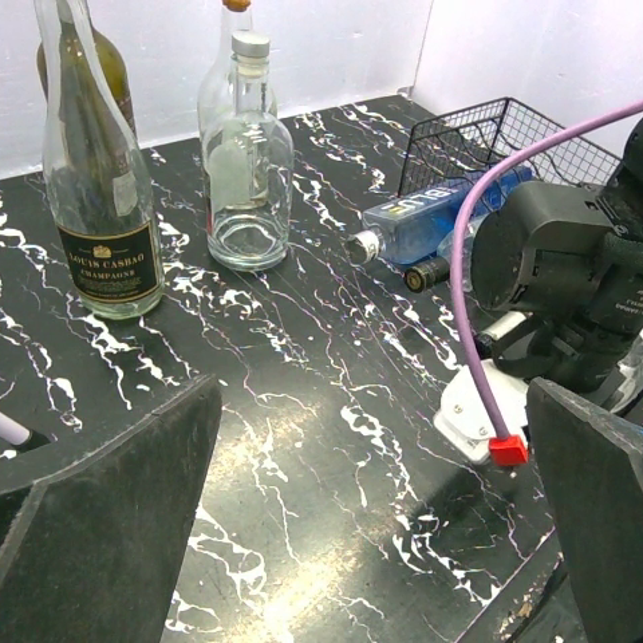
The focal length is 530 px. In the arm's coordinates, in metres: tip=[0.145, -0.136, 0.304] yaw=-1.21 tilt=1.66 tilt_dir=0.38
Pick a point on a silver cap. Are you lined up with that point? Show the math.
Silver cap: pixel (248, 43)
Spot straight below the gripper: below the image
Error right in the image ≈ -0.103 m
Error up in the image ≈ 0.397 m
Image right, in the arm's axes = (cos(yaw), sin(yaw)) = (cos(-1.21), sin(-1.21)) = (0.353, -0.936)
Image up, in the arm's axes = (-sin(yaw), cos(yaw)) = (0.936, 0.353)
Move = error right · image right + error up · image up = -0.103 · (0.353, -0.936) + 0.397 · (0.936, 0.353) = (0.335, 0.237) m
New position = tip + move = (0.145, -0.136) + (0.335, 0.237) = (0.480, 0.101) m
Distance to move = √(0.335² + 0.237²) = 0.410 m
Lined up (within 0.02 m)? 0.410 ≥ 0.02, so no
